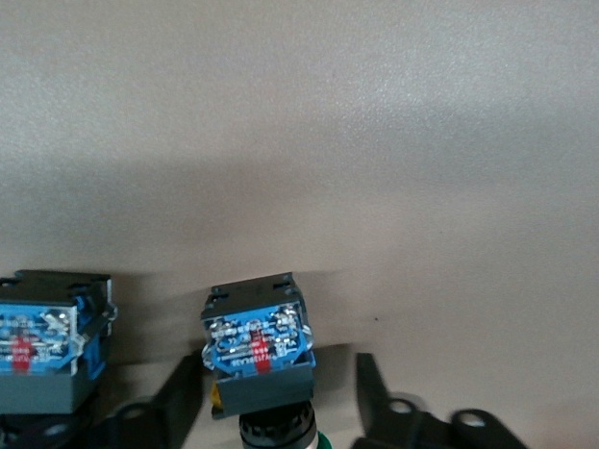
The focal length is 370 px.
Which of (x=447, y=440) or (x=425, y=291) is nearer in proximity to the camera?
(x=447, y=440)

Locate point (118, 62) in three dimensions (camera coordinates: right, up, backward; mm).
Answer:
(-60, 54, -124)

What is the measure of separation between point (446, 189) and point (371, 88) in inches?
1.93

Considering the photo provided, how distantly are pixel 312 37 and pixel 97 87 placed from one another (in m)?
0.074

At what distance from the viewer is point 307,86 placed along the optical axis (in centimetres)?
13.2

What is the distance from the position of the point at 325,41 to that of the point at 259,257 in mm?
81

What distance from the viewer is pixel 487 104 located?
140 millimetres

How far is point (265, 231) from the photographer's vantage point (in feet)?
0.467

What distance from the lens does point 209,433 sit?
16.0 cm

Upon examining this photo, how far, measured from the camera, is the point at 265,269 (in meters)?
0.146

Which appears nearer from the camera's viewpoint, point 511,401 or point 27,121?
point 27,121

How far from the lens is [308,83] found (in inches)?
5.19

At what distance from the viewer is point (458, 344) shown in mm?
163

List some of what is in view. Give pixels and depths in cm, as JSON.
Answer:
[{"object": "green-capped button", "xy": [258, 346], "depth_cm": 12.6}]

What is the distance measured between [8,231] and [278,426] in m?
0.120

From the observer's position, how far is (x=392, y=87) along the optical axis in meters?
0.135

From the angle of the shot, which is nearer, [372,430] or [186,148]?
[372,430]

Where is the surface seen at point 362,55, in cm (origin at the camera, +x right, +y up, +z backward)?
(2.2, 6.0, -13.2)
